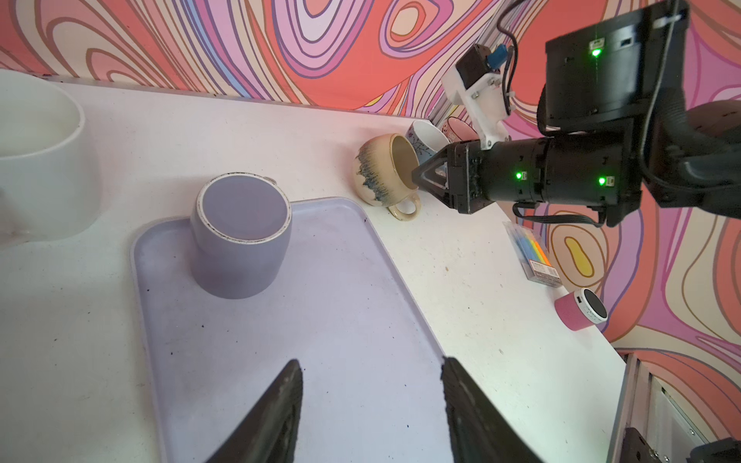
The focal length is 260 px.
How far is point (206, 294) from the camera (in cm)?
25.0
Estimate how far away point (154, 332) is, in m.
0.216
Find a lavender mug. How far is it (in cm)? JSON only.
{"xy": [240, 240], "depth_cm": 20.1}
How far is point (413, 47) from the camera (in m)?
0.587
